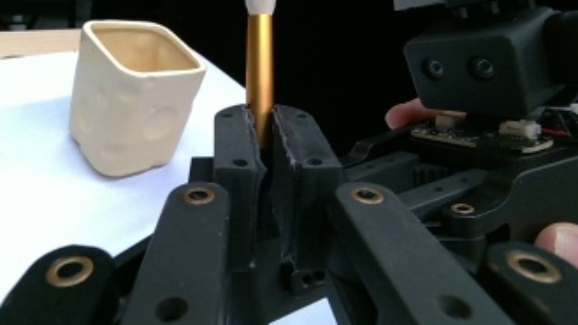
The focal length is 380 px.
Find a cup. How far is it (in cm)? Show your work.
Pixel: (137, 57)
Endpoints: (123, 174), (147, 23)
Size in the image = √((147 − 123)² + (174 − 23)²) = 153 px
Actual size ≈ 13.4 cm
Depth = focal length × actual size / size in the image = 380 × 13.4 / 153 = 33.3 cm
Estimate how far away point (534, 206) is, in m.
0.103
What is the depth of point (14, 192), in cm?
28.6
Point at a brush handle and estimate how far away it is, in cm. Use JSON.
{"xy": [259, 71], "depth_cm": 11.1}
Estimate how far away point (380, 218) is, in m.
0.067
